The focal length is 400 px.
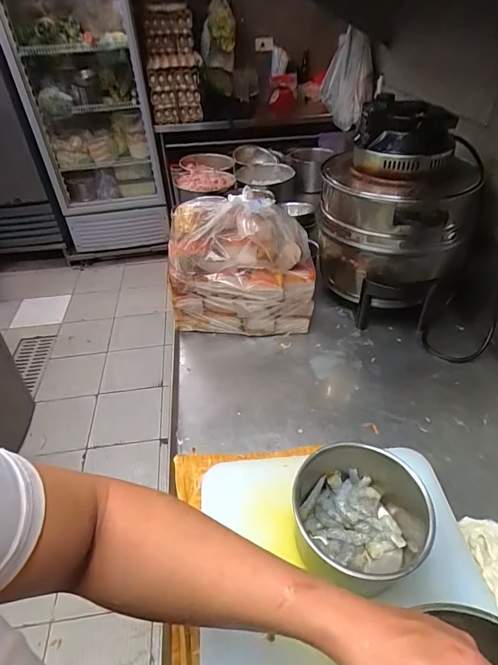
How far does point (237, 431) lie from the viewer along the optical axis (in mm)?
699

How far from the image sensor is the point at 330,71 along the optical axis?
4.897ft

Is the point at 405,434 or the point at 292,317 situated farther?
the point at 292,317

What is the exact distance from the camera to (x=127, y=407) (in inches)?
73.83

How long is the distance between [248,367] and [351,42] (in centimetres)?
126.1

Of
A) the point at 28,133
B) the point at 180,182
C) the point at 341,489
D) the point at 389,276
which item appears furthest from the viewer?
the point at 28,133

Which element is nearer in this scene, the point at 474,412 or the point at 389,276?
the point at 474,412

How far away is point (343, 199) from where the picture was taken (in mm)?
849

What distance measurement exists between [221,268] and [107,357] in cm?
156.5

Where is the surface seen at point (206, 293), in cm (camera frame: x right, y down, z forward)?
(-8.8, -8.0, 82.5)

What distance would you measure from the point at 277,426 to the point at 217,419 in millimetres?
109

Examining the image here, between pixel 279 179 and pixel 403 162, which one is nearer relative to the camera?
pixel 403 162

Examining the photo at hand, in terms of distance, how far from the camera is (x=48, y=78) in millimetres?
2290

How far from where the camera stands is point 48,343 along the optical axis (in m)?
2.320

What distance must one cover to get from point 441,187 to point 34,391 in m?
2.025

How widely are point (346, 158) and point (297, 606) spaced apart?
33.70 inches

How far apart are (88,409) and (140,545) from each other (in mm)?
1767

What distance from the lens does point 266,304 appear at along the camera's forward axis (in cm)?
83.0

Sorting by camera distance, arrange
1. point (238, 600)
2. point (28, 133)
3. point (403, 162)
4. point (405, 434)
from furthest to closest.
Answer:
point (28, 133) → point (403, 162) → point (405, 434) → point (238, 600)

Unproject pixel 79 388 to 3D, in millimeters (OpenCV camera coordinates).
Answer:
(-863, 283, 2036)

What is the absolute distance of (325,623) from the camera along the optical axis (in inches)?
11.38

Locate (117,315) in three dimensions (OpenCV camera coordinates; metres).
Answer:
(-0.815, -0.107, 2.485)

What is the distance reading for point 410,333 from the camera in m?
0.890
